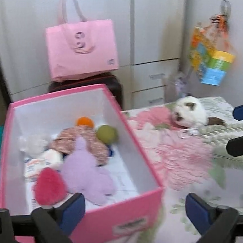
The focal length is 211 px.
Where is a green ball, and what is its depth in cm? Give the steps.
Location: (107, 133)
Edges: (98, 127), (116, 142)
Span in pixels = sqrt((116 - 98)^2 + (142 - 127)^2) = 23 px
Physical span: about 4.5 cm
Depth = focal length * physical span / span in pixels = 211 * 4.5 / 23 = 41.3 cm
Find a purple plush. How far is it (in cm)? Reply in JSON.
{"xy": [86, 171], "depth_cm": 34.0}
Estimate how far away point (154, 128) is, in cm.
49.9
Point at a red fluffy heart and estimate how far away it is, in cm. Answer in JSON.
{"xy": [49, 186], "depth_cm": 32.0}
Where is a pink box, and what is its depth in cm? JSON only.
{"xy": [125, 213], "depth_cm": 24.4}
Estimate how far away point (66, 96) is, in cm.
41.4
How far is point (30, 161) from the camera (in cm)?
37.0
